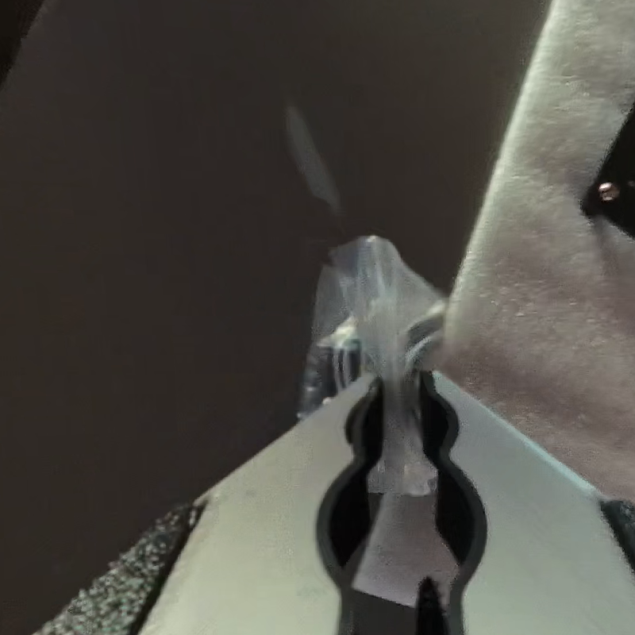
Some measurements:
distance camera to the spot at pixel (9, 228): 18 centimetres
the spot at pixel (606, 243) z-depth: 19 centimetres
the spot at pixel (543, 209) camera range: 19 centimetres
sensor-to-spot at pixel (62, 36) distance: 19 centimetres
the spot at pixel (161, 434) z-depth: 17 centimetres
